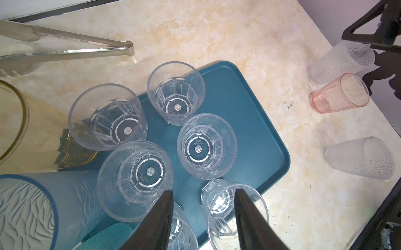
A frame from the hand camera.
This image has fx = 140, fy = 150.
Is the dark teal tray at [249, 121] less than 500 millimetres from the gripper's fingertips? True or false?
true
